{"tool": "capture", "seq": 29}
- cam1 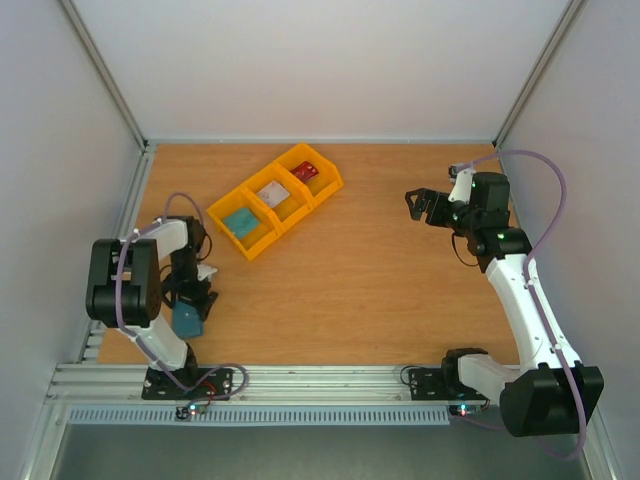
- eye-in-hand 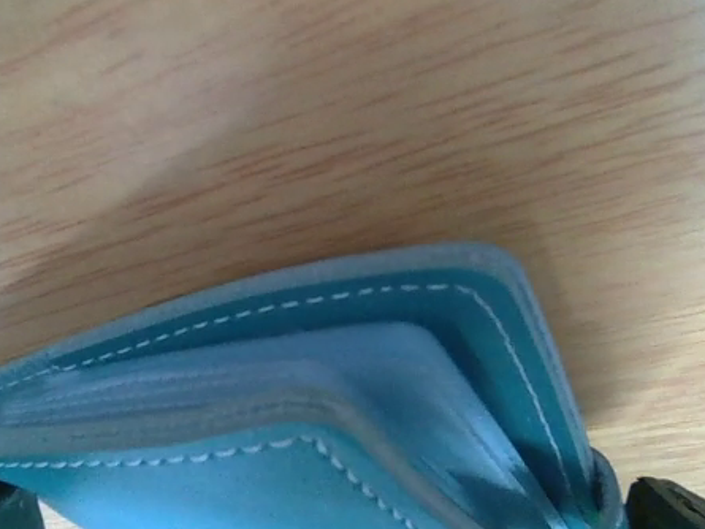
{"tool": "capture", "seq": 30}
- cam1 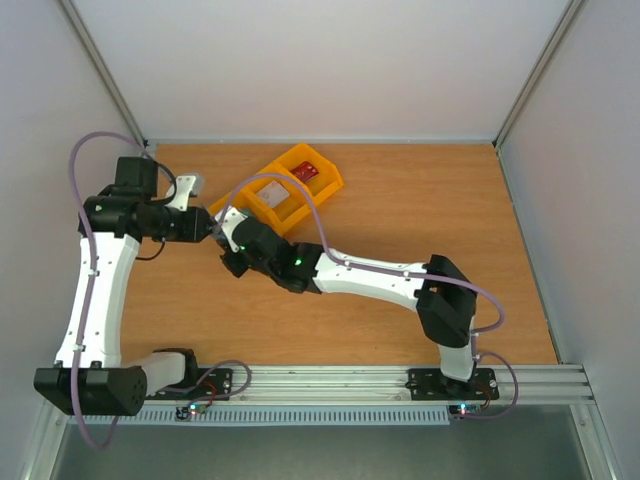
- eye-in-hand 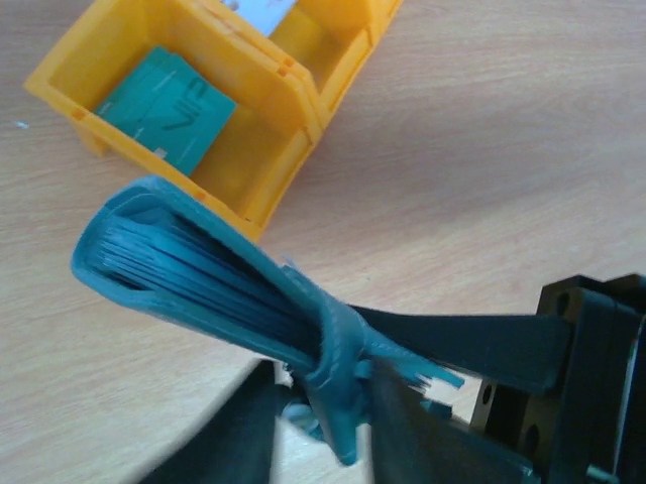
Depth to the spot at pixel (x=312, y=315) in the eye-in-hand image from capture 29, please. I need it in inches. 2.6
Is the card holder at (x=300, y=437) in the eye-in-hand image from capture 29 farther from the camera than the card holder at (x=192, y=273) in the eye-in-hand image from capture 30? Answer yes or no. no
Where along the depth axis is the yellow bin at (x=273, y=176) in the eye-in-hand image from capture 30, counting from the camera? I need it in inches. 12.8
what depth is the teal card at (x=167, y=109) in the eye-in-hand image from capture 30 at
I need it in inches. 12.5
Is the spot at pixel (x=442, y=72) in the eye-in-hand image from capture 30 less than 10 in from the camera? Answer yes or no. no
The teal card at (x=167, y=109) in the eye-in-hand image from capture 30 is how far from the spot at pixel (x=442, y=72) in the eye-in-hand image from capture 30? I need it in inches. 12.0
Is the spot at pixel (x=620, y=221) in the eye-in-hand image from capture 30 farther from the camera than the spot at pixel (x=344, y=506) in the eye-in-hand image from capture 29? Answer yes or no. yes
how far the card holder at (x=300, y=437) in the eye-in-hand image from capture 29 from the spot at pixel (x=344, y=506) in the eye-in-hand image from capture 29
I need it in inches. 0.5
